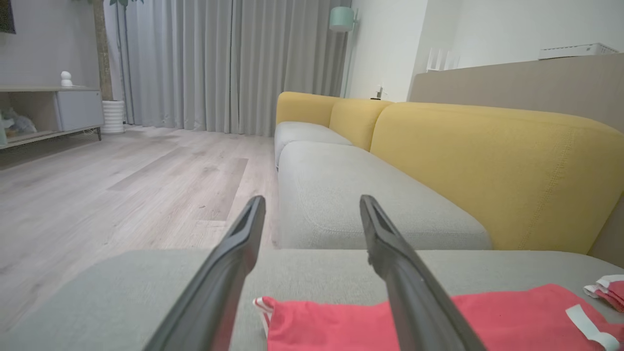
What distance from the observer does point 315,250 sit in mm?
435

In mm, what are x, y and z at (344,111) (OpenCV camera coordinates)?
(312, -690, 2217)

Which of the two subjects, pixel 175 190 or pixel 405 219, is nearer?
pixel 405 219

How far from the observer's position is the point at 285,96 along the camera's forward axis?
8.784 ft

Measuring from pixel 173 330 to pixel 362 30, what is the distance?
336.3 centimetres

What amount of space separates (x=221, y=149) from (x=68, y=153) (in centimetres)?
120.2

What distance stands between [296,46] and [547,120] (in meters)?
3.25

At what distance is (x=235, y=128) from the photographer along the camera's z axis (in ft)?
11.34

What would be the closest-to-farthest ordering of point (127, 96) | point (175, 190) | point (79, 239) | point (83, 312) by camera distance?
point (83, 312)
point (79, 239)
point (175, 190)
point (127, 96)

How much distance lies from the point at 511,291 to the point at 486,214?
1.555 ft

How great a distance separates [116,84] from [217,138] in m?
1.45

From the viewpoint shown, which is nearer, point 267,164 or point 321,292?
point 321,292

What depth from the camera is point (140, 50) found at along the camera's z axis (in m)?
2.92

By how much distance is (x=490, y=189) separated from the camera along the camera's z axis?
725 millimetres

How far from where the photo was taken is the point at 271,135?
3.57 m

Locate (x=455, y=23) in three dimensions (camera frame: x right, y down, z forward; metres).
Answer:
(1.020, -1.153, 1.633)

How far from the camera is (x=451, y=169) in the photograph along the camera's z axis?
895 millimetres

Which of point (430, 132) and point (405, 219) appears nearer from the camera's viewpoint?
point (405, 219)

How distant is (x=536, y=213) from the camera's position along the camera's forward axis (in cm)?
61.2

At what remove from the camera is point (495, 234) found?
69.6cm

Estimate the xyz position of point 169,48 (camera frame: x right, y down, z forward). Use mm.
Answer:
(-1810, -1754, 2975)

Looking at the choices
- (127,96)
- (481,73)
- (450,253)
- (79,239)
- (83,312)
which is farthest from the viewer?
(127,96)

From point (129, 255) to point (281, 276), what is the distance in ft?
0.83
